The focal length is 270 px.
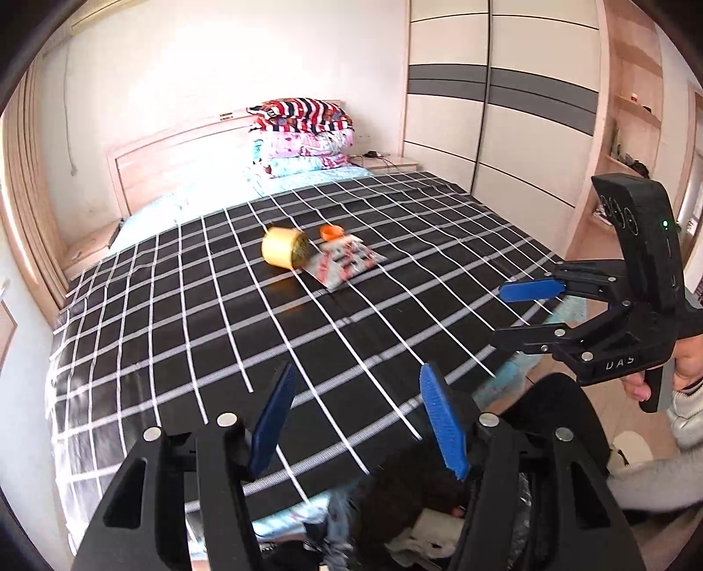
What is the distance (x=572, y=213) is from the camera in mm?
1212

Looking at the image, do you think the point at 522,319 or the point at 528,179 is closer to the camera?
the point at 522,319

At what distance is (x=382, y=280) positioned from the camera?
317 millimetres

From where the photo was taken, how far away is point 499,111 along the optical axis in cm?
131.3

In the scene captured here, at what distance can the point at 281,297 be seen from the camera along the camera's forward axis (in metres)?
0.29

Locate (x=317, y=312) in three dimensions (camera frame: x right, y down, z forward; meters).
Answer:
(-0.041, 0.013, 0.275)

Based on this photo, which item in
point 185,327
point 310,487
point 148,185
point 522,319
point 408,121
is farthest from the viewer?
point 408,121

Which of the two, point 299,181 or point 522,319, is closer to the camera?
point 522,319

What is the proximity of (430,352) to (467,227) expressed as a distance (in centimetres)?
28.5

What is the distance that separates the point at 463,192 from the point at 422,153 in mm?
1835

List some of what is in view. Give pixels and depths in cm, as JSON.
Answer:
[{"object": "red-grey snack wrapper", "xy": [344, 262], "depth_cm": 32.6}, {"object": "yellow tape roll", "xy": [283, 247], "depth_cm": 29.8}, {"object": "wardrobe", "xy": [496, 110], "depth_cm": 132.7}, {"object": "black-lined trash bin", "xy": [395, 496], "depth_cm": 29.0}, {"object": "black checked bedspread", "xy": [219, 334], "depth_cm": 24.7}, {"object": "orange cap", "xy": [331, 231], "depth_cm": 38.4}]

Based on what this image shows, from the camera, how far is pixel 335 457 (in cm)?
17.4

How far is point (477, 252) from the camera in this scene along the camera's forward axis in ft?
1.22

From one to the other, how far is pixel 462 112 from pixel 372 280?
2.01m

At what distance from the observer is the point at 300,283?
310mm

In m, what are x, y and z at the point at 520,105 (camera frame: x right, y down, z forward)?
(1.052, -1.265, 1.163)

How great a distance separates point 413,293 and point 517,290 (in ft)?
0.41

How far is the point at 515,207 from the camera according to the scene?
1572 millimetres
